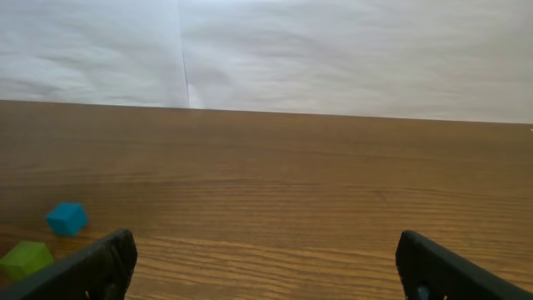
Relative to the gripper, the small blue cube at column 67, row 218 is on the left.
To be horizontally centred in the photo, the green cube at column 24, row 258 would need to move right.
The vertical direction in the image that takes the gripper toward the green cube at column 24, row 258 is down.
